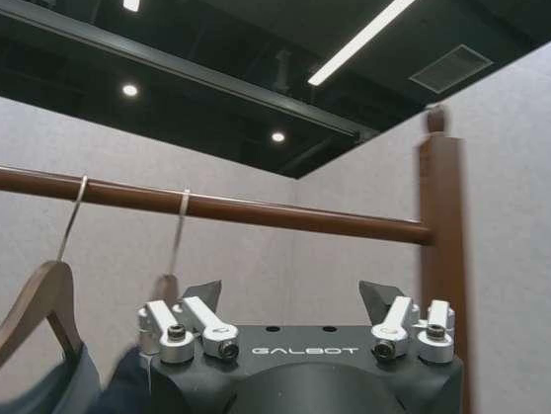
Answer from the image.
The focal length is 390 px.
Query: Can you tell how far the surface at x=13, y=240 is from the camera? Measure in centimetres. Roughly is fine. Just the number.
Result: 178
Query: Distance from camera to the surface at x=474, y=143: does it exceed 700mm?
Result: Yes
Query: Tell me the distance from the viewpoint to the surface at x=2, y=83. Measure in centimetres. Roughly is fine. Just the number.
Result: 355
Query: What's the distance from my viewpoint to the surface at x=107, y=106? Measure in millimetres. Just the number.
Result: 3780
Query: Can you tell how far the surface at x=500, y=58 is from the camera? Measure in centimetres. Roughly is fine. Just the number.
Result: 376
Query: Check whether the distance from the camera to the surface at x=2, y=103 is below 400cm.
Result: Yes
